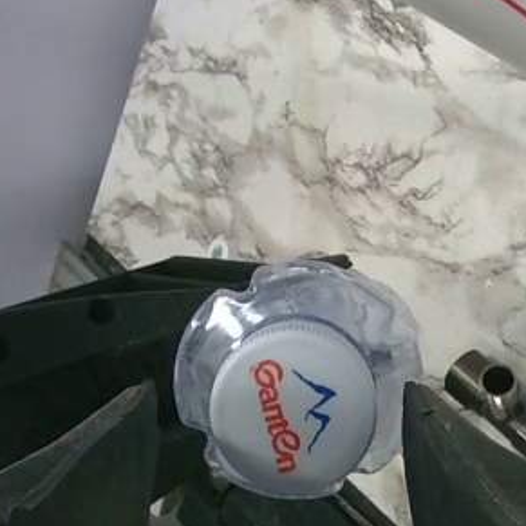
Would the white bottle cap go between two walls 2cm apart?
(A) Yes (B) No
B
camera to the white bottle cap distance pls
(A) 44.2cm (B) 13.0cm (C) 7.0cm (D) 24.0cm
B
